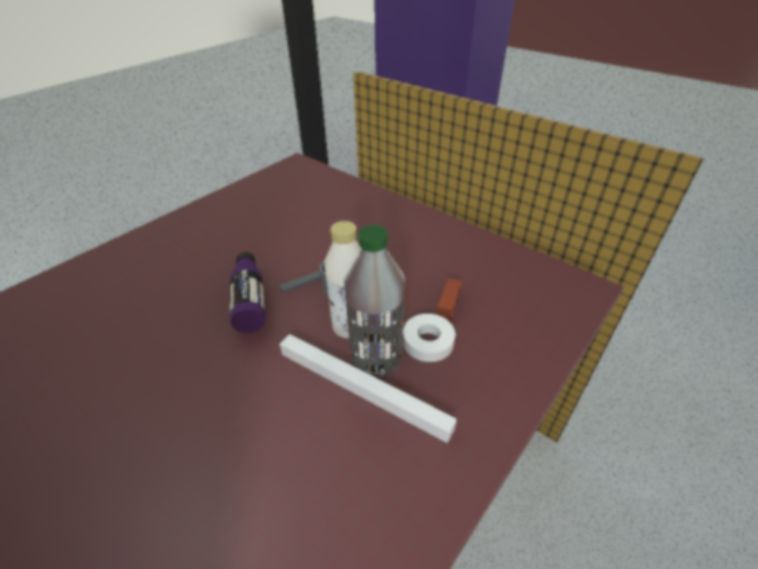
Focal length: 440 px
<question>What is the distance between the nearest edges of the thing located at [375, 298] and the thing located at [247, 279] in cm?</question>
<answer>13.2 centimetres</answer>
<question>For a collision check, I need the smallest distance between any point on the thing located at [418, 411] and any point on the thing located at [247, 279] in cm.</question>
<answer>4.9 centimetres</answer>
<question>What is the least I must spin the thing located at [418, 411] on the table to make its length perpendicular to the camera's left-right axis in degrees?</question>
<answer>58°</answer>
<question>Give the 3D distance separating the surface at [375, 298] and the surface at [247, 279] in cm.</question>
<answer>26.0 centimetres</answer>
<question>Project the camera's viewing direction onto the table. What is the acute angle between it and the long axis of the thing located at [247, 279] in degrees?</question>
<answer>13°</answer>
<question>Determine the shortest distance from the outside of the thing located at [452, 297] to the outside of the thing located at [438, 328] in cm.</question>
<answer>1.3 centimetres</answer>
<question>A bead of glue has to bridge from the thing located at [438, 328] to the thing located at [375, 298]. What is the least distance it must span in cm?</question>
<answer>0.9 centimetres</answer>
